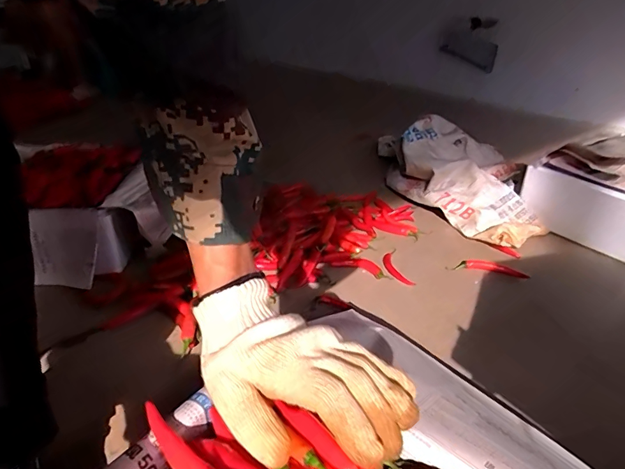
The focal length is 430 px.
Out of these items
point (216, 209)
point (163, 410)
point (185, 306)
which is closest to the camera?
point (216, 209)

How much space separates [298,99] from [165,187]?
1.32 metres

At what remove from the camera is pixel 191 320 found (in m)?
0.72

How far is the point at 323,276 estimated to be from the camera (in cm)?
87.1

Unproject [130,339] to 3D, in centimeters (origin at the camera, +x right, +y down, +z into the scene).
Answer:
(-30.1, 17.5, 71.5)

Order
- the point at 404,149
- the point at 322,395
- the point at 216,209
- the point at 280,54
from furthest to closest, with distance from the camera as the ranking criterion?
1. the point at 280,54
2. the point at 404,149
3. the point at 216,209
4. the point at 322,395

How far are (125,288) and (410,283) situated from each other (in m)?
0.55

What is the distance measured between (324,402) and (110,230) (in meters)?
0.69

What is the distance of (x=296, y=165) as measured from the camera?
1.62 m

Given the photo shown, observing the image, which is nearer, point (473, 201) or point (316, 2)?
point (473, 201)

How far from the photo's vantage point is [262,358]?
31.3 centimetres

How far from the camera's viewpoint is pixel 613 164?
2.914 feet

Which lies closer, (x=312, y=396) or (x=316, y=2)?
(x=312, y=396)

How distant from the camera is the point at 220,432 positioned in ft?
1.32

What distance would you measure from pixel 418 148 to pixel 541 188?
33.4 centimetres

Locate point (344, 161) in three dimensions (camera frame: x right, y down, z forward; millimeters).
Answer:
(113, -257, 1520)

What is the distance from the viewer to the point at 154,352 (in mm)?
700

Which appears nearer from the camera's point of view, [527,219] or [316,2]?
[527,219]

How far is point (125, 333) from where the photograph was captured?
723mm

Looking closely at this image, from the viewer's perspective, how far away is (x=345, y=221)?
3.494 feet

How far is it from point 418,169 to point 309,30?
731 millimetres

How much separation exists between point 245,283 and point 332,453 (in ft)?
0.54

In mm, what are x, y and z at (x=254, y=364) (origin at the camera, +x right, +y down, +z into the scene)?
(-42, 95, 314)
